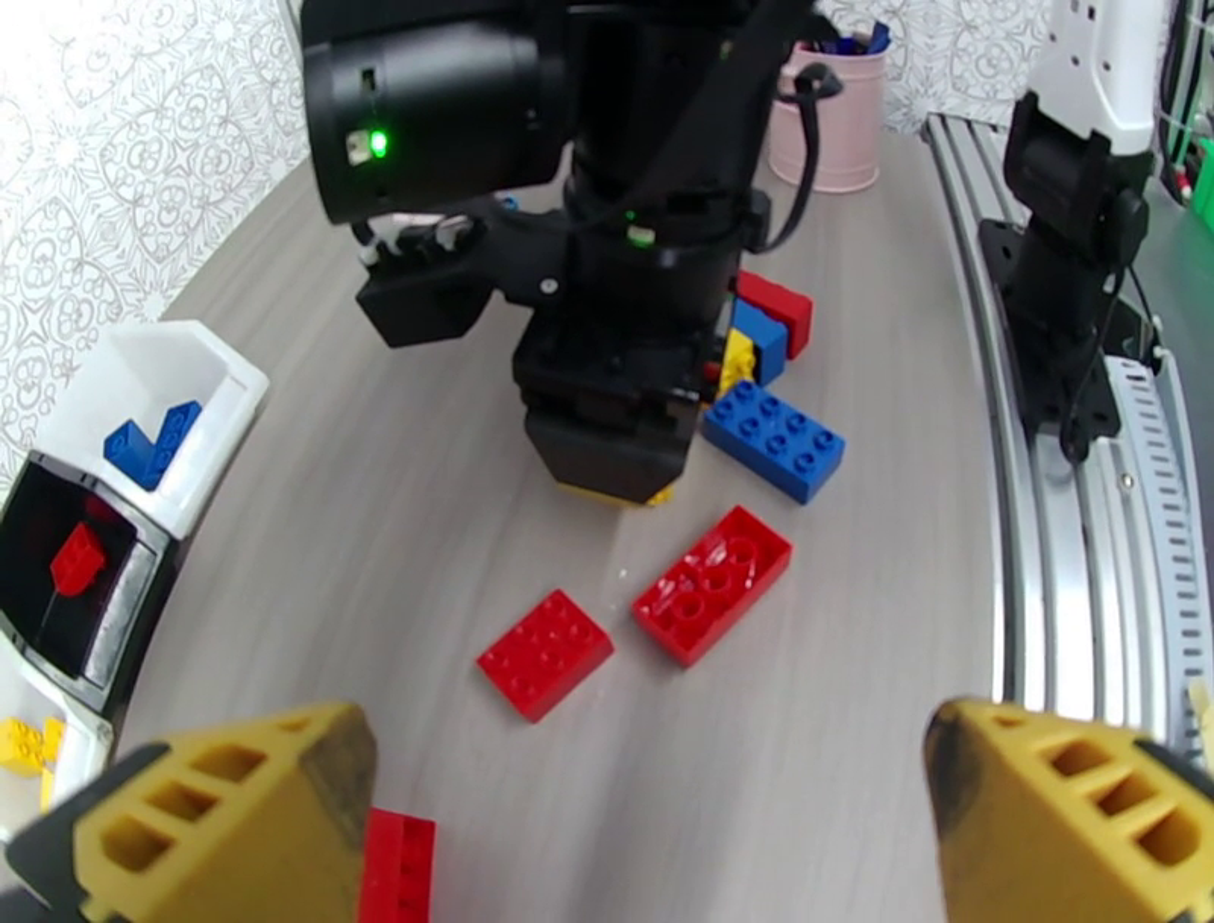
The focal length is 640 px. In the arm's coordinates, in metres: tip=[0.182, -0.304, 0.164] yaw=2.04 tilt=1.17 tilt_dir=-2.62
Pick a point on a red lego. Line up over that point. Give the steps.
Red lego: pixel (697, 600)
Going straight down, the gripper lands at: (688, 822)
Gap right in the image ≈ 0.007 m
Gap up in the image ≈ 0.087 m
Image right, in the arm's axes = (cos(yaw), sin(yaw)) = (cos(2.04), sin(2.04)) = (-0.452, 0.892)
Image up, in the arm's axes = (-sin(yaw), cos(yaw)) = (-0.892, -0.452)
Move = gap right * image right + gap up * image up = 0.007 * (-0.452, 0.892) + 0.087 * (-0.892, -0.452) = (-0.081, -0.033) m
Goal = tip + move = (0.182, -0.304) + (-0.081, -0.033) = (0.101, -0.337) m
Length of the move = sqrt((-0.081)^2 + (-0.033)^2) = 0.087 m
Already lined up (within 0.02 m)? 0.087 >= 0.02, so no
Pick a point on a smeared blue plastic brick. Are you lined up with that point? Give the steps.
Smeared blue plastic brick: pixel (128, 450)
Going straight down, the gripper lands at: (688, 822)
Gap right in the image ≈ -0.353 m
Gap up in the image ≈ 0.172 m
Image right, in the arm's axes = (cos(yaw), sin(yaw)) = (cos(2.04), sin(2.04)) = (-0.452, 0.892)
Image up, in the arm's axes = (-sin(yaw), cos(yaw)) = (-0.892, -0.452)
Move = gap right * image right + gap up * image up = -0.353 * (-0.452, 0.892) + 0.172 * (-0.892, -0.452) = (0.006, -0.393) m
Goal = tip + move = (0.182, -0.304) + (0.006, -0.393) = (0.188, -0.697) m
Length of the move = sqrt(0.006^2 + (-0.393)^2) = 0.393 m
Lined up (within 0.02 m)? 0.393 >= 0.02, so no
